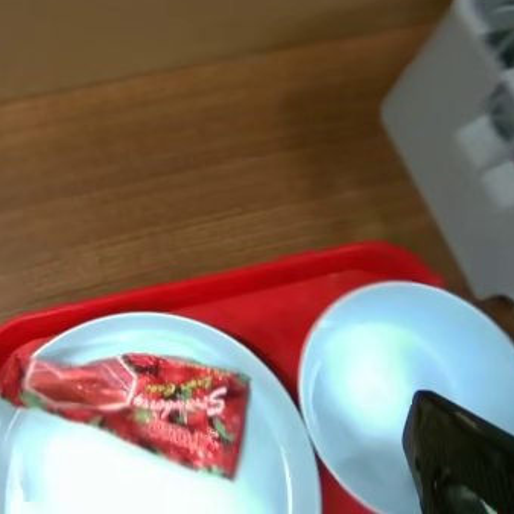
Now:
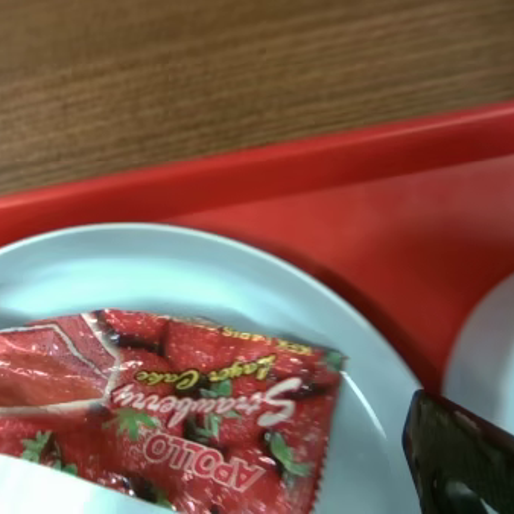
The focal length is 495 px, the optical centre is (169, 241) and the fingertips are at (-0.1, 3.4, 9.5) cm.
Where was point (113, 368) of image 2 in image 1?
[132, 384]
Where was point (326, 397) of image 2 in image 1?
[240, 399]
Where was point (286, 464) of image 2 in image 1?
[223, 435]
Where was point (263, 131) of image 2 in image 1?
[203, 270]
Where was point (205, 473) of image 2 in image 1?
[181, 441]
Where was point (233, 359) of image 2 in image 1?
[192, 377]
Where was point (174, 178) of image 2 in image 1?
[158, 292]
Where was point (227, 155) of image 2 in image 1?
[184, 282]
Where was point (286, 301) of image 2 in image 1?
[218, 351]
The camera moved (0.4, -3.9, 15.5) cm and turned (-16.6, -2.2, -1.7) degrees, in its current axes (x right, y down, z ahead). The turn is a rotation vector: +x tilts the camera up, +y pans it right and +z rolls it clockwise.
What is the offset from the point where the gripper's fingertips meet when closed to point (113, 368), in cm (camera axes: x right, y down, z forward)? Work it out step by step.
In image 1: (132, 384)
Lens distortion: small
Corrected for the turn = (132, 384) rotated by (16.6, 2.2, 1.7) degrees = (150, 236)
Parallax in y = 236 - 368 = -132 px
Pixels from centre = 236 - 241 = -5 px
Depth = (focal length * move down - pixels from centre * move ahead) / parallax = (495 * (-3.9) - (-5) * 15.5) / (-132) = (-1930.5 - (-77.5)) / (-132) = -1853 / (-132) = 14.0 cm
Right of the camera = (x - centre x) * depth / focal length = (113 - 169) * 14.0 / 495 = -1.6 cm
Down from the camera = (y - centre y) * depth / focal length = (368 - 241) * 14.0 / 495 = 3.6 cm
From the fingertips = (right, down, depth) - fingertips = (-1.6, 3.6, 14.0) - (-0.1, 3.4, 9.5) = (-1.5, 0.2, 4.5) cm
Between the fingers? no
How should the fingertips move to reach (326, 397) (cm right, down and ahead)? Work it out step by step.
In image 1: (240, 399)
Lens distortion: small
Corrected for the turn = (240, 399) rotated by (16.6, 2.2, 1.7) degrees = (253, 253)
Parallax in y = 253 - 397 = -144 px
Pixels from centre = 253 - 241 = 12 px
Depth = (focal length * move down - pixels from centre * move ahead) / parallax = (495 * (-3.9) - 12 * 15.5) / (-144) = (-1930.5 - 186) / (-144) = -2116.5 / (-144) = 14.7 cm
Right of the camera = (x - centre x) * depth / focal length = (326 - 169) * 14.7 / 495 = 4.7 cm
Down from the camera = (y - centre y) * depth / focal length = (397 - 241) * 14.7 / 495 = 4.6 cm
From the fingertips = (right, down, depth) - fingertips = (4.7, 4.6, 14.7) - (-0.1, 3.4, 9.5) = (4.8, 1.2, 5.2) cm
Between the fingers? no
